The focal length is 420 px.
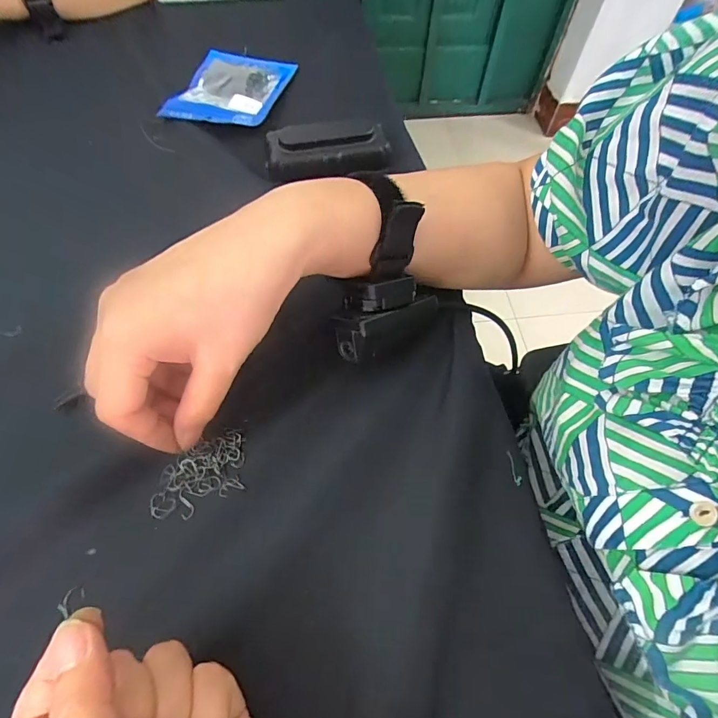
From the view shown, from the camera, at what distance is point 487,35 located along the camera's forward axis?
182.7cm

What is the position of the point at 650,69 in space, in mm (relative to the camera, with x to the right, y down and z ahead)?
(167, -166, 241)

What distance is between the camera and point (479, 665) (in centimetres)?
22.1

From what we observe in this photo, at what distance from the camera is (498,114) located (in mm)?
1853

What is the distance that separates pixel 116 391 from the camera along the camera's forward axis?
198 millimetres

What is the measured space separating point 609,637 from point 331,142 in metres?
0.412

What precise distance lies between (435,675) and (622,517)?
0.408 feet

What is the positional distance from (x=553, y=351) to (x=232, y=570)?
1.363 feet

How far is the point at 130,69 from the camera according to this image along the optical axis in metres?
0.466

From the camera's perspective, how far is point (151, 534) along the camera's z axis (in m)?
0.234

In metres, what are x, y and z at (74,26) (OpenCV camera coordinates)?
(-0.323, -0.377, 0.478)

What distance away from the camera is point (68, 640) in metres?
0.149

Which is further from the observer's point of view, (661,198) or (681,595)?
(661,198)

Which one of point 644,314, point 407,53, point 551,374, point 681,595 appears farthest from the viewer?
point 407,53

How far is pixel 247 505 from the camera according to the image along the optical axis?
242 mm

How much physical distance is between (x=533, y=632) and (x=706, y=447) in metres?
0.131

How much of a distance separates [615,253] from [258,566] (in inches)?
10.70

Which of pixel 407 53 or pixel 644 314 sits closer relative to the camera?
pixel 644 314

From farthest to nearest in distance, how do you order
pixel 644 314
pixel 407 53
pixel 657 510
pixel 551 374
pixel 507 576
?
1. pixel 407 53
2. pixel 551 374
3. pixel 507 576
4. pixel 644 314
5. pixel 657 510

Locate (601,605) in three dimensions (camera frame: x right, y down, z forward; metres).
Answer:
(0.150, 0.153, 0.262)

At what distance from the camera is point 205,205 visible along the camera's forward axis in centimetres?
41.1

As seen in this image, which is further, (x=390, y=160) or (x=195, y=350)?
(x=390, y=160)
